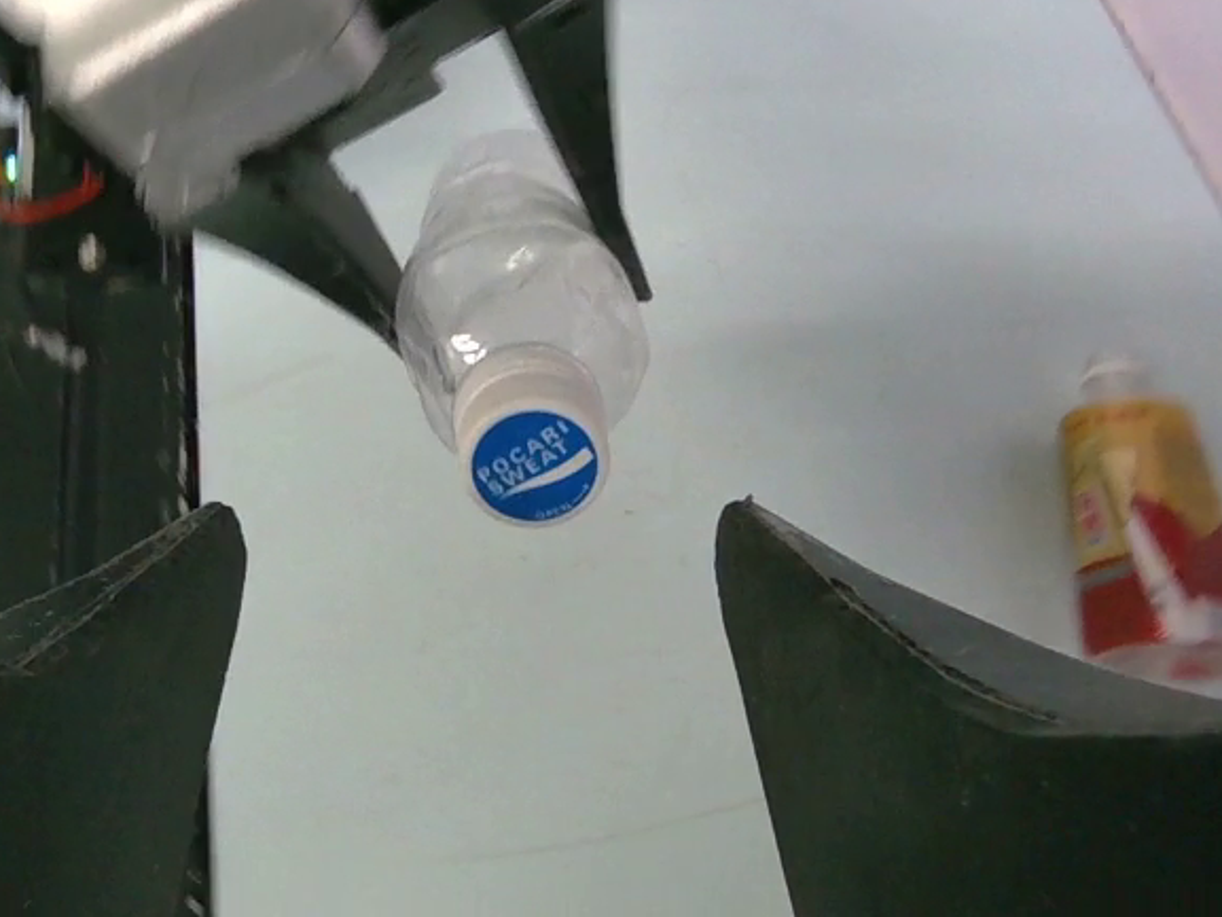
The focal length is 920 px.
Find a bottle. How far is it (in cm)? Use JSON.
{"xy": [519, 312], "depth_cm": 20.1}
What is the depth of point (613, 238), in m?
0.239
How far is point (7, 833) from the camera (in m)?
0.077
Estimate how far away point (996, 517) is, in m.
0.511
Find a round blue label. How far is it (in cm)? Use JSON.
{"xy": [536, 452], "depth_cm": 17.2}
